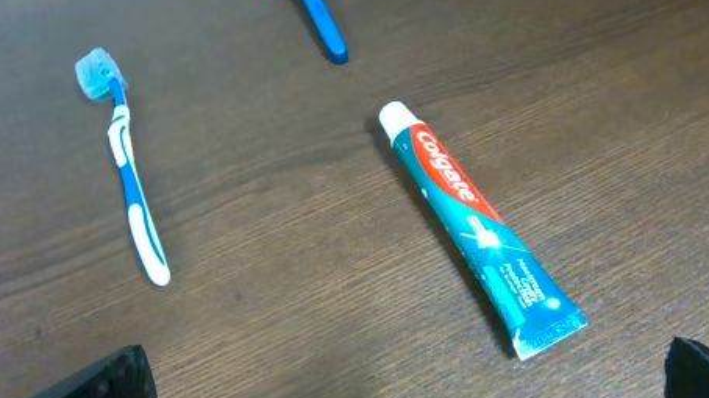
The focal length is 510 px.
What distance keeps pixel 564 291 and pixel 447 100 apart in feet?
0.43

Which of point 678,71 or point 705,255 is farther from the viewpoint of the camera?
point 678,71

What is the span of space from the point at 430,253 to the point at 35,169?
23.2 cm

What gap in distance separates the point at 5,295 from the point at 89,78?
142 millimetres

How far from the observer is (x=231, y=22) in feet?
1.22

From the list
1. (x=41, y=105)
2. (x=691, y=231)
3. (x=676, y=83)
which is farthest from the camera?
(x=41, y=105)

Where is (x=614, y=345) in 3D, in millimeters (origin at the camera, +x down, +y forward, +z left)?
(61, 202, -108)

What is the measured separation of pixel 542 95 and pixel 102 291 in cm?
25.6

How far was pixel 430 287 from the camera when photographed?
22.8cm

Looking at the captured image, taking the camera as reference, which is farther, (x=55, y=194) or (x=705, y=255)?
(x=55, y=194)

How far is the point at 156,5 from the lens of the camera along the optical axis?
1.300 feet

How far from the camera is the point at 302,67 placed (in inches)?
13.02

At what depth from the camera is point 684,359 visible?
0.265 feet

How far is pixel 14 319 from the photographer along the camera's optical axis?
24.6 cm

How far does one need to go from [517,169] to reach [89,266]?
8.69 inches

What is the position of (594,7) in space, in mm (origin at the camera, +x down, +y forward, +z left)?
(-133, 335, -167)

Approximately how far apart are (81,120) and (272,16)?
0.476 feet

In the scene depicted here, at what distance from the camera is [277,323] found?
22.7 centimetres

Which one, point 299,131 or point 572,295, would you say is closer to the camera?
point 572,295

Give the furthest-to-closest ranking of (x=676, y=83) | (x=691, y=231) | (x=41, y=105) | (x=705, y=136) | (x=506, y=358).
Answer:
(x=41, y=105), (x=676, y=83), (x=705, y=136), (x=691, y=231), (x=506, y=358)

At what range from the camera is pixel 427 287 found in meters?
0.23

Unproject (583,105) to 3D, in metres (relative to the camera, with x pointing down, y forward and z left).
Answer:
(-0.054, 0.283, -0.133)

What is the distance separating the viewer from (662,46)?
0.30m
